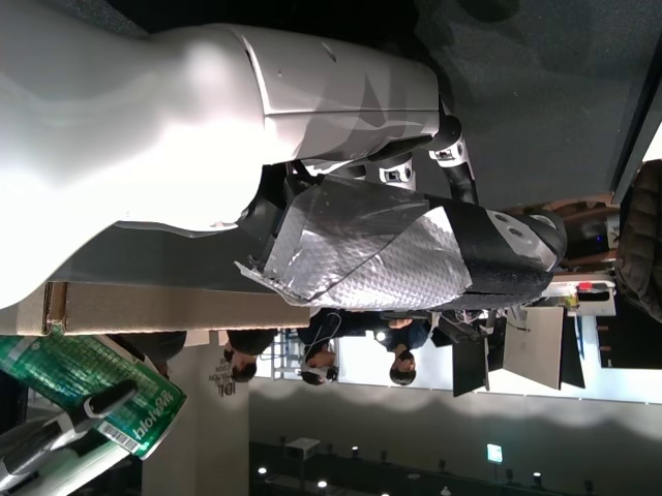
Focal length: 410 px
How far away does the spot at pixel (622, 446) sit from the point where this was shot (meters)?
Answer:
Roughly 3.108m
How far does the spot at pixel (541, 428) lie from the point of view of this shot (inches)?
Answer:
Roughly 129.7in
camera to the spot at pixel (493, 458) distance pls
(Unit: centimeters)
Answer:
Roughly 334.0cm
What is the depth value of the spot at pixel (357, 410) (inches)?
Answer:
Roughly 146.6in
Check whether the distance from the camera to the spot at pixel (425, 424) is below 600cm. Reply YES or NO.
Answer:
YES
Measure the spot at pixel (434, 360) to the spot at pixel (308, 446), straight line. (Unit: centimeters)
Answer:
Roughly 137.8cm
